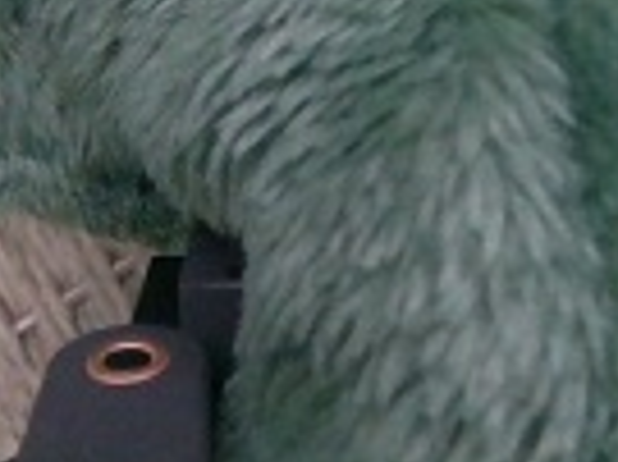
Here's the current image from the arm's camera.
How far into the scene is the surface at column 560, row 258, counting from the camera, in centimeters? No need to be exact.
Its depth is about 6 cm.
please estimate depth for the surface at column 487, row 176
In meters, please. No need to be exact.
Depth: 0.06 m.
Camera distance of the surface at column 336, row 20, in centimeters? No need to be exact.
Approximately 7 cm.
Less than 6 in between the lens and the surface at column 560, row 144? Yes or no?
yes
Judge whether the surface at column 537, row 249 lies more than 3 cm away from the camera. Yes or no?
yes
